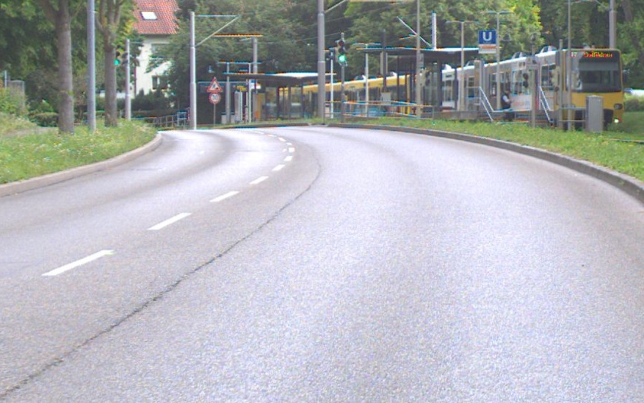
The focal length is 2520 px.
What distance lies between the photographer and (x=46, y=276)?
20.2 metres

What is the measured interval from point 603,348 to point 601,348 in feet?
0.19

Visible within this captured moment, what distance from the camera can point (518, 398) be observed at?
12291mm

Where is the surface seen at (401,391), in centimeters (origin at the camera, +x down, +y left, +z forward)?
(93, -39, 1246)

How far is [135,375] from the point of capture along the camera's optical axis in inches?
517

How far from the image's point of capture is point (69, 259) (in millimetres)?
22017

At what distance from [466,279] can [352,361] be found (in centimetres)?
541

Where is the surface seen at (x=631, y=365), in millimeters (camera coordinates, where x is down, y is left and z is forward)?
(876, -1659, 13493)

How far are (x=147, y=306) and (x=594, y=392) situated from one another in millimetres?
5411

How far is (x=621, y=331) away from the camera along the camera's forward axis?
15303 mm

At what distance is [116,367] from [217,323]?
2.45 metres

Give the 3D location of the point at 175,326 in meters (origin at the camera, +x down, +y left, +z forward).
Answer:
(0.77, 0.92, 15.85)

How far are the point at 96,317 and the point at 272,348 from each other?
2.33 meters

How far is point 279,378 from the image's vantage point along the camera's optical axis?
42.7 ft

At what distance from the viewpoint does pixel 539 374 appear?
13.1m

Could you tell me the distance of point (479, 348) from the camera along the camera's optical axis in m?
14.4

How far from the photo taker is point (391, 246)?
76.1 ft
